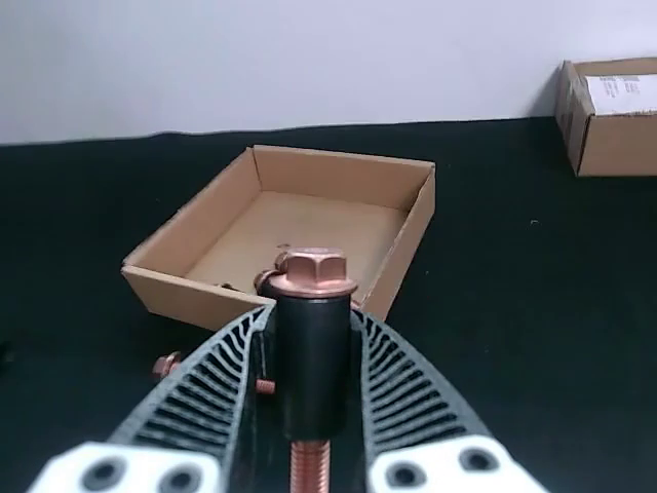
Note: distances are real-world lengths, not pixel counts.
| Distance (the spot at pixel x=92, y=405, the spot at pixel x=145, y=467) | 0.253 m |
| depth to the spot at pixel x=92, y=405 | 0.291 m |
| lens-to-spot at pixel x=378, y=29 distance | 0.434 m |
